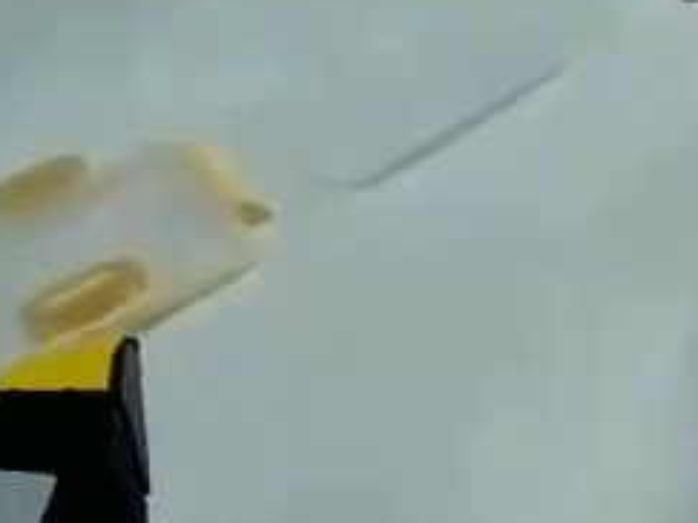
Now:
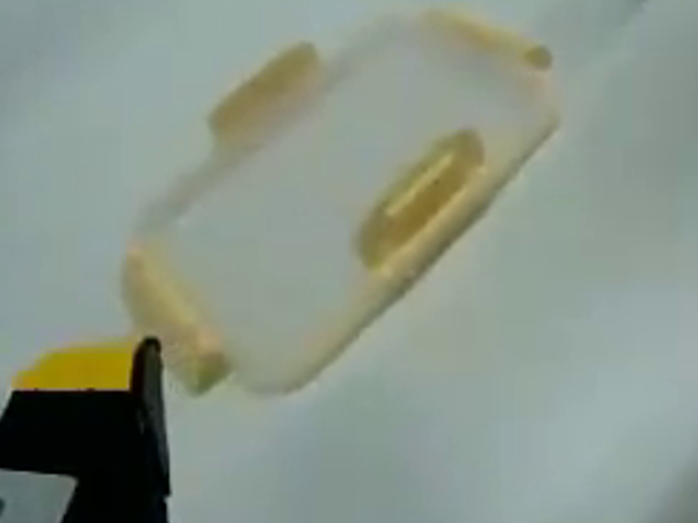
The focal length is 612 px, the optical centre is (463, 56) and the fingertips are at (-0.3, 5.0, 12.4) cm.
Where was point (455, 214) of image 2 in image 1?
[119, 320]
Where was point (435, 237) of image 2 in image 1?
[95, 333]
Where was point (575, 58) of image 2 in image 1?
[296, 216]
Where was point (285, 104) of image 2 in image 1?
[52, 201]
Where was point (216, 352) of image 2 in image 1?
out of view
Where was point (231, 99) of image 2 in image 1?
[1, 186]
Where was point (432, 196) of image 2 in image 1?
[91, 303]
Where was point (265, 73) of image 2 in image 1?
[30, 173]
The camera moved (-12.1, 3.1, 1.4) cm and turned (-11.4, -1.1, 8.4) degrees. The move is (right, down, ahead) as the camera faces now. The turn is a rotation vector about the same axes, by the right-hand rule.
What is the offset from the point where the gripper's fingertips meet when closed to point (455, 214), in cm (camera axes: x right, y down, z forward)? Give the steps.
Match in image 1: (119, 320)
Lens distortion: too large to triangulate
Estimated depth ~ 20.9 cm
Right of the camera = (x - centre x) * depth / focal length = (455 - 463) * 20.9 / 612 = -0.3 cm
Down from the camera = (y - centre y) * depth / focal length = (214 - 56) * 20.9 / 612 = 5.4 cm
Offset = (right, down, depth) - fingertips = (-0.3, 5.4, 20.9) - (-0.3, 5.0, 12.4) = (0.0, 0.4, 8.5) cm
Between the fingers? no
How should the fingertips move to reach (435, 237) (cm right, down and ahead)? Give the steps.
Match in image 1: (95, 333)
Lens distortion: too large to triangulate
Estimated depth ~ 20.3 cm
Right of the camera ~ -1.0 cm
Down from the camera ~ 6.2 cm
Offset = (right, down, depth) - fingertips = (-1.0, 6.2, 20.3) - (-0.3, 5.0, 12.4) = (-0.7, 1.2, 7.9) cm
Between the fingers? no
